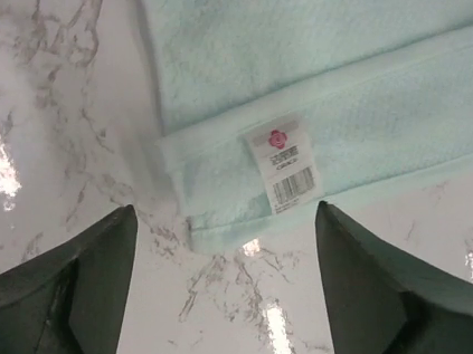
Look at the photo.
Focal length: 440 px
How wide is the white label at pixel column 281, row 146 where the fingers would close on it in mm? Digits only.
31
